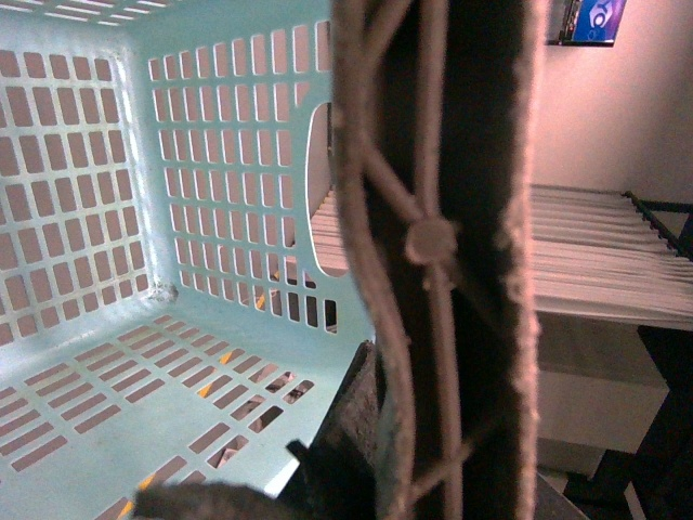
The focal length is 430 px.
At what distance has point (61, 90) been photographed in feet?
0.874

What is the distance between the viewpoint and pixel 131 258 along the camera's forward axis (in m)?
0.330

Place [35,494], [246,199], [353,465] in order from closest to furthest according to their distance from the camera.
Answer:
[353,465], [35,494], [246,199]

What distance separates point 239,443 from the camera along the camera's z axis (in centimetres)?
24.1

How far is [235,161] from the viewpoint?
0.943 ft

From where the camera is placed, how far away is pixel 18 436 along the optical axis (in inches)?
9.49

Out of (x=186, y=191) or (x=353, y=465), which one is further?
(x=186, y=191)

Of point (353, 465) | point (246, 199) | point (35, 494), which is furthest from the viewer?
point (246, 199)

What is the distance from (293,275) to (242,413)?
9.6 centimetres

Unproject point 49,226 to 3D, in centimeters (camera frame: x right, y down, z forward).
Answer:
(-19.3, -2.5, 27.8)

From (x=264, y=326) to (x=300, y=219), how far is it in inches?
3.69

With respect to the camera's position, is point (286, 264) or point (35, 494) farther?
point (286, 264)

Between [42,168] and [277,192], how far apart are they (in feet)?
0.482

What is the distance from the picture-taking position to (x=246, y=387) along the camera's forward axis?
276mm

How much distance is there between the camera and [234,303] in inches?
12.98

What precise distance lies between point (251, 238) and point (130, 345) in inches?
4.65

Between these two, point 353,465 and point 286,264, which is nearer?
point 353,465

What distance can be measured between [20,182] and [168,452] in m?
0.183

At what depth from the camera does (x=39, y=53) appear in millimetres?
251

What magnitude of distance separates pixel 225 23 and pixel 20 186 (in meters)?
0.158

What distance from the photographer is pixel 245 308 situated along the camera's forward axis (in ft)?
1.067

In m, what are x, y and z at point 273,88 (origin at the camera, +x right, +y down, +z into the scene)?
(-0.042, -0.103, 0.250)

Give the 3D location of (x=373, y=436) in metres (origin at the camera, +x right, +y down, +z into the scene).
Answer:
(0.005, 0.033, 0.084)
